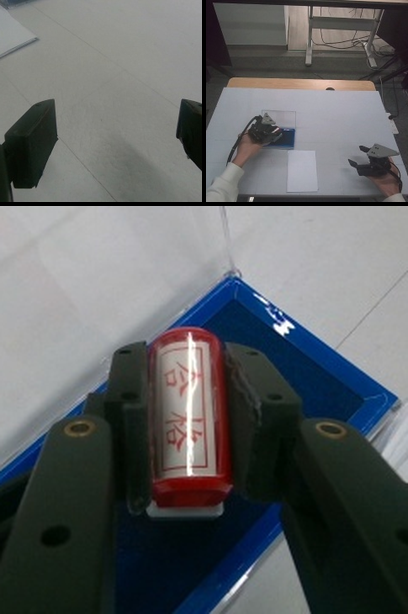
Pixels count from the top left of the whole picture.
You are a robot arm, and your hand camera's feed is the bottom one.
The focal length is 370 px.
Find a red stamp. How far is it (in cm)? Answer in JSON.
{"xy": [187, 417], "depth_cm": 10.0}
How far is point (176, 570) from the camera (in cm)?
11.9
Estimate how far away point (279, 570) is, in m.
0.13
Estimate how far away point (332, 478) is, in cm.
6.4
